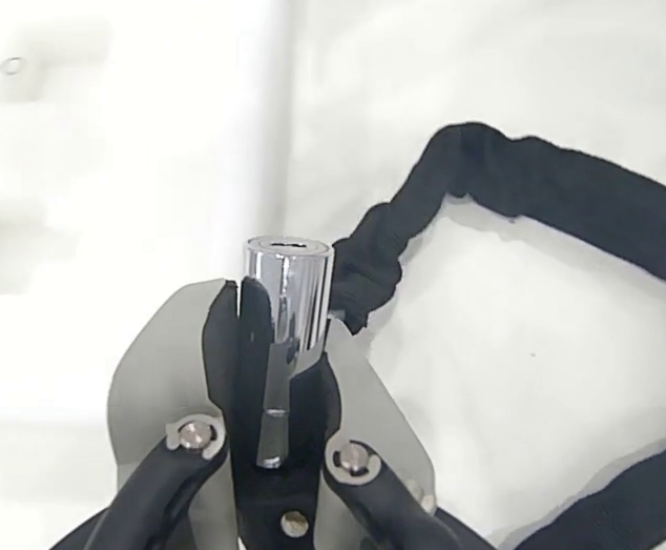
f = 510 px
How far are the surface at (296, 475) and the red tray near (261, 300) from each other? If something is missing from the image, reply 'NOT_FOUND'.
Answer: NOT_FOUND
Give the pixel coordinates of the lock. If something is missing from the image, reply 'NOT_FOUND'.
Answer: (288, 281)
